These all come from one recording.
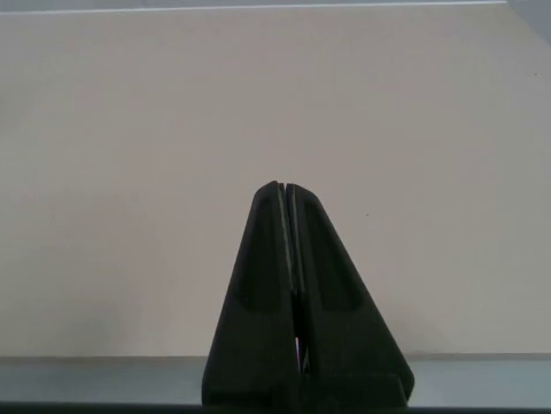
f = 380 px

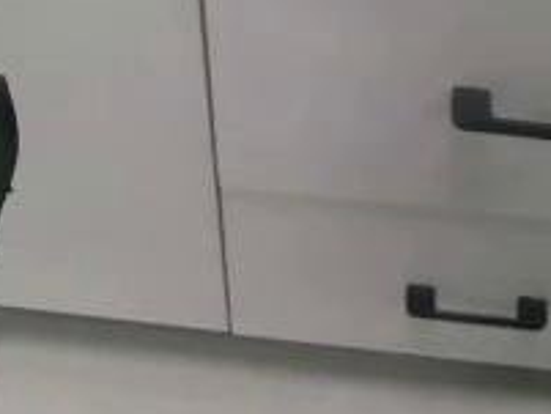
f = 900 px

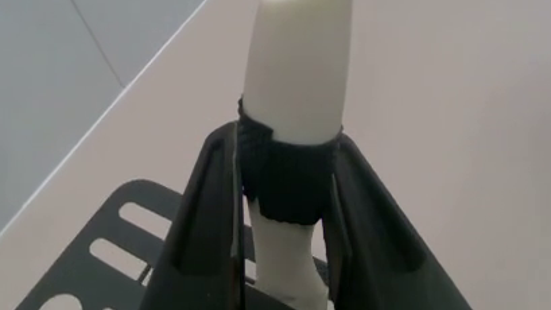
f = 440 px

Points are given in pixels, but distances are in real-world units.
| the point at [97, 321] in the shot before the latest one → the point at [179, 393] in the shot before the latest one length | 113 mm |
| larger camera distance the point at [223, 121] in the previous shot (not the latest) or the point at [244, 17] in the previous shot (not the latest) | the point at [223, 121] in the previous shot (not the latest) |
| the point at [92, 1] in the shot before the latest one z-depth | 475 mm |
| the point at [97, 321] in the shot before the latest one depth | 900 mm |
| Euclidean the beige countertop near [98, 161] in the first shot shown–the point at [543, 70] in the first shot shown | 571 mm |
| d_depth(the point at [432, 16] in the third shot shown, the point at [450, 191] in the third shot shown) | 181 mm |
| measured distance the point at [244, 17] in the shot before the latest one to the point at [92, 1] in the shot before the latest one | 83 mm |
